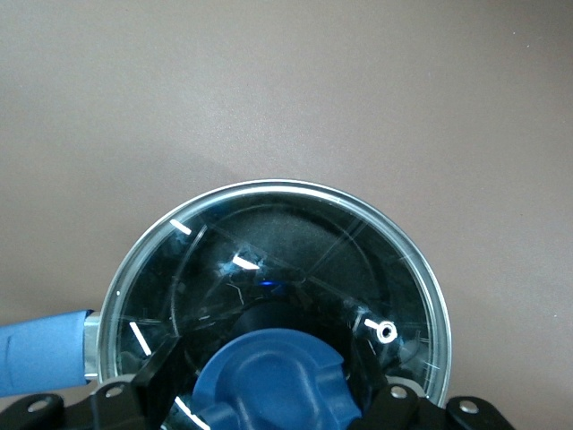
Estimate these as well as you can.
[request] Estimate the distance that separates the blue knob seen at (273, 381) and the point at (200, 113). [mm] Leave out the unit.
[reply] 186
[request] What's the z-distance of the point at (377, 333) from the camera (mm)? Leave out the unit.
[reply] 167
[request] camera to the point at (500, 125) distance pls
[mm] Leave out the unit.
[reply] 252
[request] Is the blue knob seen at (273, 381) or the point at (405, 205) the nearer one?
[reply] blue knob seen at (273, 381)
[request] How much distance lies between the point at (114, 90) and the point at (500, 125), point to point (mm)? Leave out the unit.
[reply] 279
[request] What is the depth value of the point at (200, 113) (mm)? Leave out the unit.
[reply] 244
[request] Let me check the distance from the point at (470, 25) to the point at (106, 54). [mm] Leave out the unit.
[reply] 258
